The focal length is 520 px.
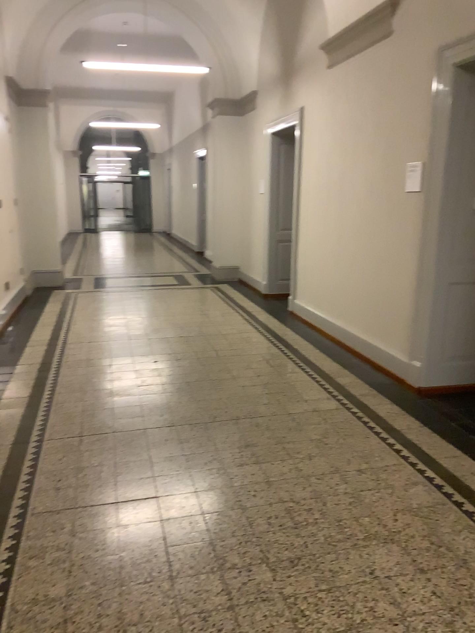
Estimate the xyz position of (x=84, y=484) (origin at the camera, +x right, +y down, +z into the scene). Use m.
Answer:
(-0.81, 0.93, 2.77)

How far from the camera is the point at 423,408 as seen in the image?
149 inches

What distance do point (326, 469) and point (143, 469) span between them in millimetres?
1027

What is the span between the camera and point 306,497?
2686 mm

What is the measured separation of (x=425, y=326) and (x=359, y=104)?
226 cm

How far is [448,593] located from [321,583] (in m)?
0.49

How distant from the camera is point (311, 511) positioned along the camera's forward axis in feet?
8.40

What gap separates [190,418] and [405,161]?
2625mm

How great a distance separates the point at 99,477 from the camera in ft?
9.32

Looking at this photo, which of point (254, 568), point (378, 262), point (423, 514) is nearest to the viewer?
point (254, 568)

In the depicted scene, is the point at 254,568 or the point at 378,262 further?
the point at 378,262

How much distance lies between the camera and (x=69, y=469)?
2920mm

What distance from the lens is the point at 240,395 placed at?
4.03 m

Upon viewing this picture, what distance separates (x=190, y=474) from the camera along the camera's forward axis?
114 inches

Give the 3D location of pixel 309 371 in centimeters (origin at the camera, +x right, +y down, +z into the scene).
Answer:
(64, 54, 459)

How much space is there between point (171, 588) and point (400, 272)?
3.17 metres

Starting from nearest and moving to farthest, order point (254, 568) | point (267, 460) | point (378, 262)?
point (254, 568) < point (267, 460) < point (378, 262)

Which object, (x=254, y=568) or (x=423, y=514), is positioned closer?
(x=254, y=568)

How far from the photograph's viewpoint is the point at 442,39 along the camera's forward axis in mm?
3701

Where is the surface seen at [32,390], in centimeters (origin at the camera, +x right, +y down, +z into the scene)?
(-160, 64, 411)

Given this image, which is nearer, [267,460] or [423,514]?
[423,514]

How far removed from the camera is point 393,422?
355cm

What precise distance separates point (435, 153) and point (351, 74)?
1.68 m
